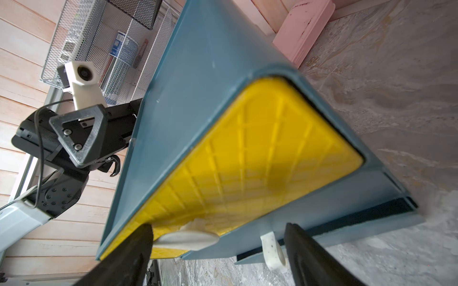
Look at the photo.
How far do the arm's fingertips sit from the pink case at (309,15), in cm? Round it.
37

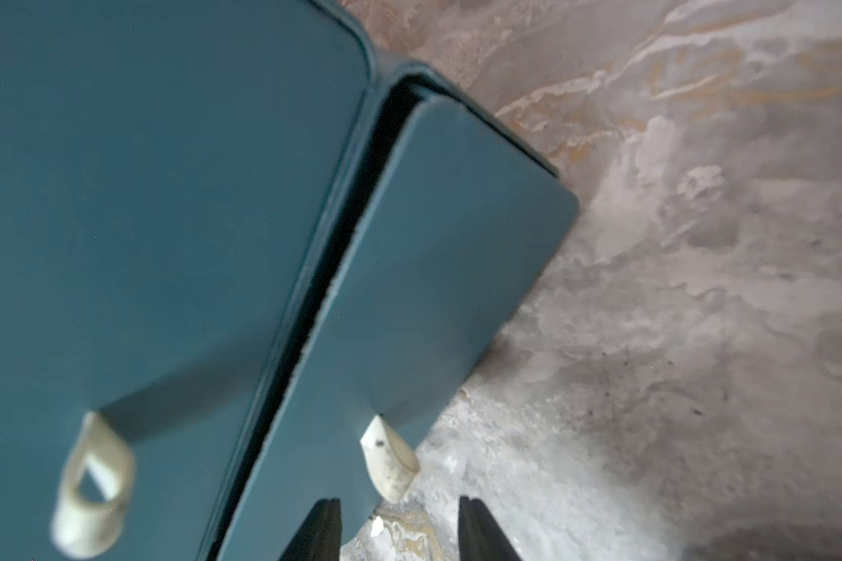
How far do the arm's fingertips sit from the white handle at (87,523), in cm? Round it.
7

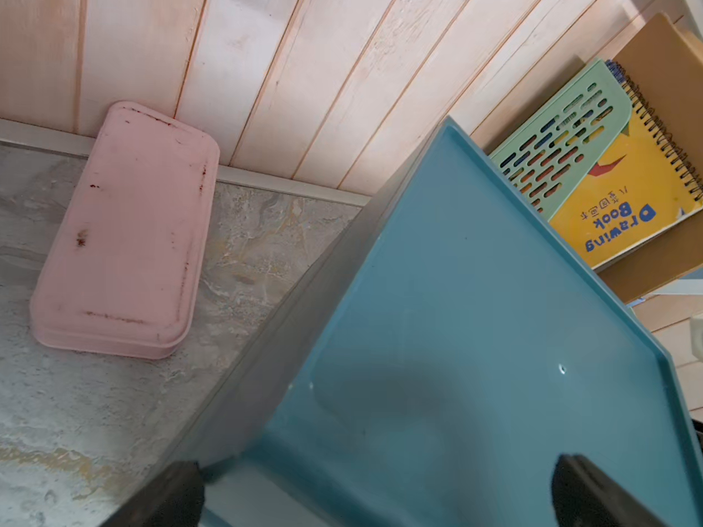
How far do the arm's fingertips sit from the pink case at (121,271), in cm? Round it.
24

